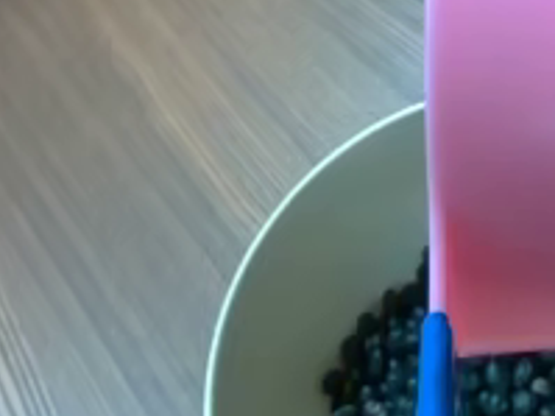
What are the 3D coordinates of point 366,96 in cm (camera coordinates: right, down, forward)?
(4.4, -5.4, 43.8)

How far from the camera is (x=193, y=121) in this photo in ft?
1.614

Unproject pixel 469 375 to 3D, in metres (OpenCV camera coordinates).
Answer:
(0.062, 0.054, 0.284)

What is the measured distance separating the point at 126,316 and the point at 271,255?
177mm

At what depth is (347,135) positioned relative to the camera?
1.424 feet

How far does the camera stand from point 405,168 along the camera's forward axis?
302mm

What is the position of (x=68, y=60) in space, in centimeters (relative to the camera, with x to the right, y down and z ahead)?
(-12.0, -8.8, 57.2)

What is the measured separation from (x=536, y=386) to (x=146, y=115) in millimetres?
302

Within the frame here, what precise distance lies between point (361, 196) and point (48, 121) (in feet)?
0.981

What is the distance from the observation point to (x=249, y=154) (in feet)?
1.514

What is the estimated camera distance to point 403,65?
0.434m

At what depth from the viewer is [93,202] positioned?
1.659 feet

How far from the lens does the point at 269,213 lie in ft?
1.438

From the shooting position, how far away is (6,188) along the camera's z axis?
548 mm

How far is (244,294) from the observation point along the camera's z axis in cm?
29.5
